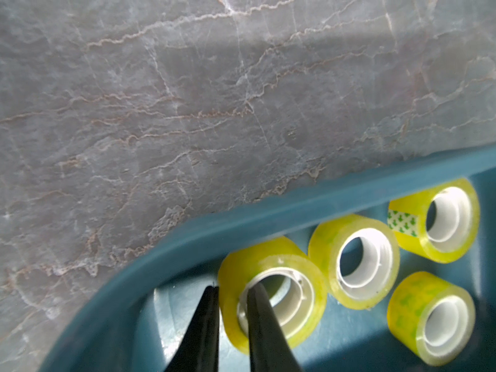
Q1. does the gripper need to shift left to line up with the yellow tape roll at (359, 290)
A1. No.

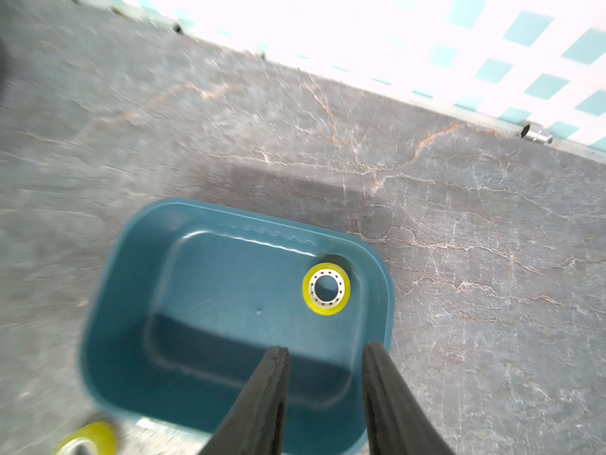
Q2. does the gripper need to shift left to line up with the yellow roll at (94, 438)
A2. Yes.

